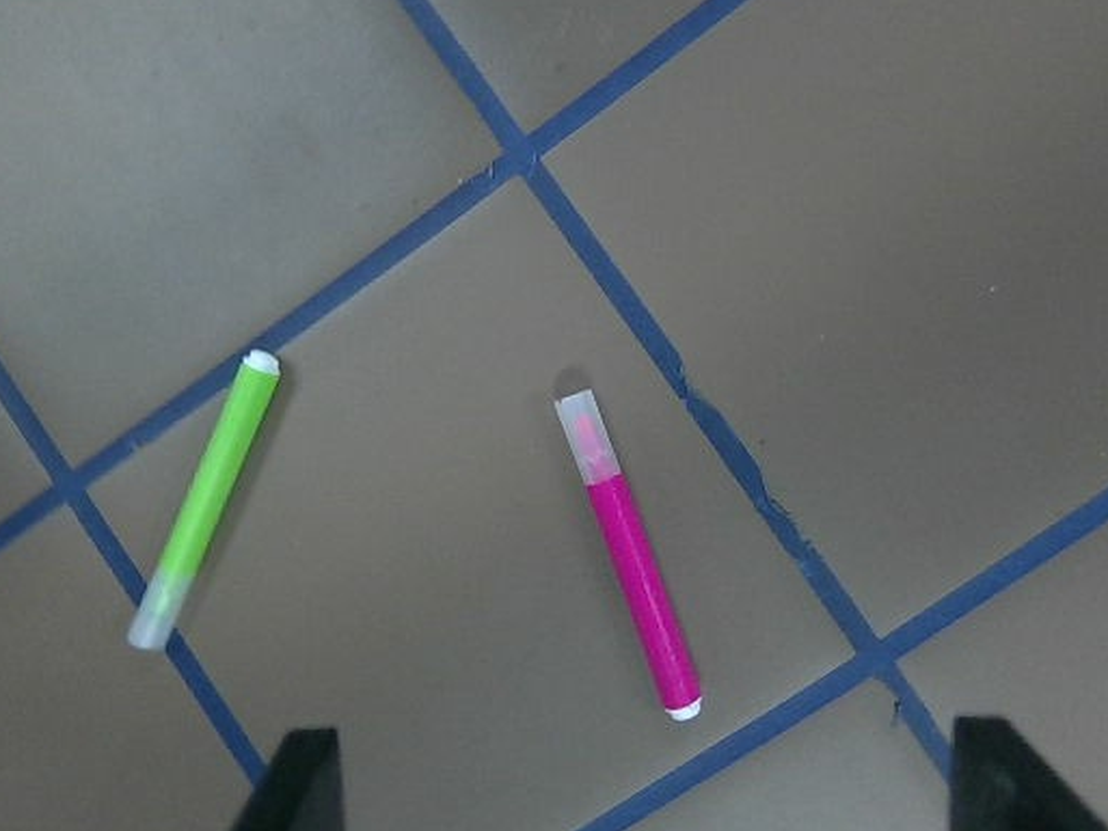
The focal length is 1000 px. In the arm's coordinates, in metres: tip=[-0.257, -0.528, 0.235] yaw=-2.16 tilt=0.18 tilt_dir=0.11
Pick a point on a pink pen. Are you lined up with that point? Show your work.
Pink pen: pixel (616, 510)
Going straight down, the gripper lands at: (672, 549)
Gap right in the picture ≈ -0.021 m
Gap up in the picture ≈ 0.016 m
Picture right, in the arm's axes = (cos(yaw), sin(yaw)) = (cos(-2.16), sin(-2.16)) = (-0.556, -0.831)
Picture up, in the arm's axes = (-sin(yaw), cos(yaw)) = (0.831, -0.556)
Move = gap right × picture right + gap up × picture up = -0.021 × (-0.556, -0.831) + 0.016 × (0.831, -0.556) = (0.025, 0.009) m
Target = tip + move = (-0.257, -0.528) + (0.025, 0.009) = (-0.232, -0.519) m
Length of the move = √(0.025² + 0.009²) = 0.027 m
Lined up (within 0.02 m)? 0.027 ≥ 0.02, so no
